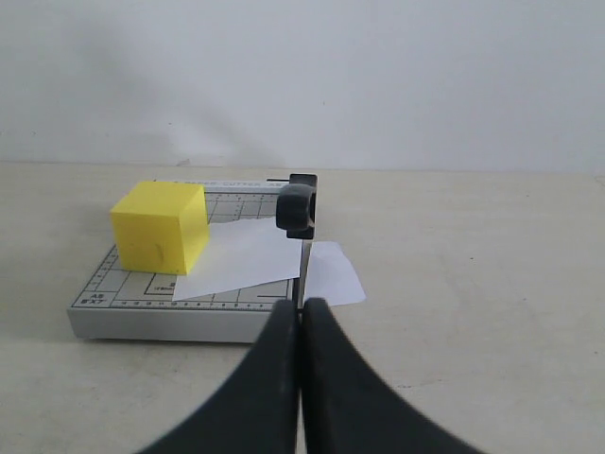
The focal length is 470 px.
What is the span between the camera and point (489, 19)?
0.576 meters

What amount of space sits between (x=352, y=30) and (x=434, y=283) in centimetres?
33.4

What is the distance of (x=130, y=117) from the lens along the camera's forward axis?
68.3cm

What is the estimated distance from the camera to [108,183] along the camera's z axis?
0.660 metres

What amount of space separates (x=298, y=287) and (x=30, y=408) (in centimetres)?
21.5

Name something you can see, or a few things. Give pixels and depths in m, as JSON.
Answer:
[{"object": "white paper", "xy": [247, 258], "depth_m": 0.433}, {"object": "handle", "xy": [296, 209], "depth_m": 0.248}, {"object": "yellow cube", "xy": [161, 227], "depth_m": 0.390}]

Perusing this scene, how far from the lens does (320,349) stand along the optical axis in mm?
90

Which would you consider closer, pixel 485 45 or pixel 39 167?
pixel 485 45

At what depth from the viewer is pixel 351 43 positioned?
0.605m

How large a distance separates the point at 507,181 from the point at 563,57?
0.169 m

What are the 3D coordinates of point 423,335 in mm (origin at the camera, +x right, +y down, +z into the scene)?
(106, 114, 397)

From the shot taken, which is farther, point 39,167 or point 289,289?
point 39,167

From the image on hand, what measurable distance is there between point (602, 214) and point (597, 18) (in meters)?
0.235

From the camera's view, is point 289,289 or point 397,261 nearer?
point 289,289

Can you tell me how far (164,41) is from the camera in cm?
62.5

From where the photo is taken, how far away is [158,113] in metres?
0.676

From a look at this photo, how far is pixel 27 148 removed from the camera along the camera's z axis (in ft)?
2.371

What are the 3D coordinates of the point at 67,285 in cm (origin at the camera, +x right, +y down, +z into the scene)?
(-22.4, 8.2, 46.0)
